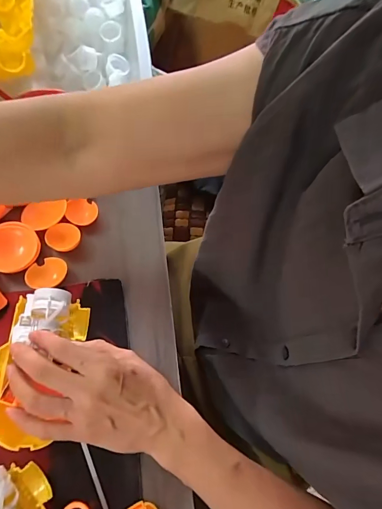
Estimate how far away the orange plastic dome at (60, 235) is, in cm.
39.7
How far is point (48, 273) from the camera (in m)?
0.367
